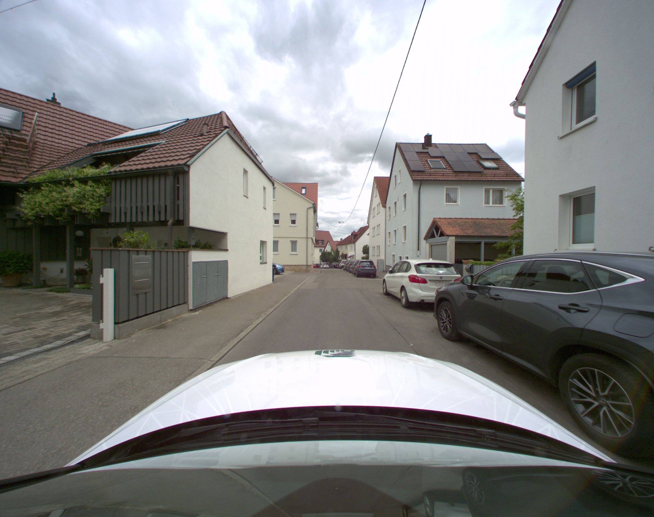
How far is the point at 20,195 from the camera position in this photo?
28.7 feet

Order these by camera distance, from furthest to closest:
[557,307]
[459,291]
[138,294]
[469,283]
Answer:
[138,294], [459,291], [469,283], [557,307]

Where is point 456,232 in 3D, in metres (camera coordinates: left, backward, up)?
(-6.93, -13.58, 1.36)

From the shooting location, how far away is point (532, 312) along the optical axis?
108 inches

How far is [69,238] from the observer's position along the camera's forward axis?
845cm

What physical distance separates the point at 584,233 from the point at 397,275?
4814 millimetres

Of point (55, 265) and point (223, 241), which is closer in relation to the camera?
point (223, 241)

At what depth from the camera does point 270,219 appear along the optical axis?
13643 millimetres

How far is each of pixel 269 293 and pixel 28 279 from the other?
369 inches

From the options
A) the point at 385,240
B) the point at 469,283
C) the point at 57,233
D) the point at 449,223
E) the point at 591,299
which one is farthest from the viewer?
the point at 385,240

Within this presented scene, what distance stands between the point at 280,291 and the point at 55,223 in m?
8.06

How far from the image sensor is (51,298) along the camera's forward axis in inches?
287

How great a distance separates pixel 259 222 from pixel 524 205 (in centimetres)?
1008

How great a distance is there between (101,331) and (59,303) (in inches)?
159

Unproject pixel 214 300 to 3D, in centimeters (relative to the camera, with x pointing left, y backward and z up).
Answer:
(362, -756, -133)

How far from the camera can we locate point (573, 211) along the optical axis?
551cm

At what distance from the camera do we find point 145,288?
4.98 metres

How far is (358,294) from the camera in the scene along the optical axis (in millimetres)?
10549

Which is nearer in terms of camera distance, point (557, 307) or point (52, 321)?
point (557, 307)

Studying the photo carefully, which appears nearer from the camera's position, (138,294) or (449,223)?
(138,294)

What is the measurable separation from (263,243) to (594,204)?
12.1m

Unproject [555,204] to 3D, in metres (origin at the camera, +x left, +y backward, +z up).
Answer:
(-5.20, -5.69, 1.20)

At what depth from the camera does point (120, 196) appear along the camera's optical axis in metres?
7.08
